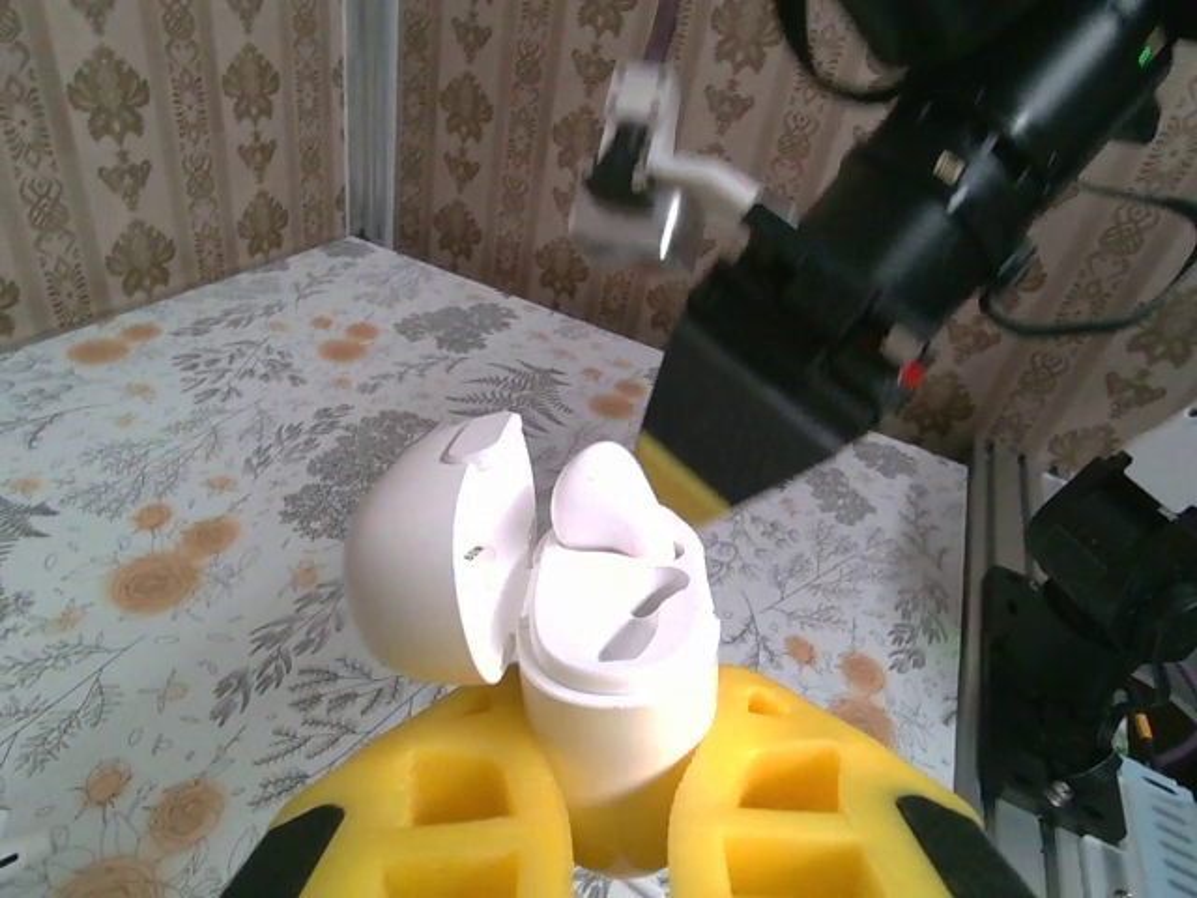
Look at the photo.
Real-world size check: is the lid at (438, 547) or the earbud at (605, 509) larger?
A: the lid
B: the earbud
A
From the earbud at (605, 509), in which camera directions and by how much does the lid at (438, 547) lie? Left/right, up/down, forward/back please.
Left: 1.5 centimetres, down: 0.1 centimetres, back: 2.2 centimetres.
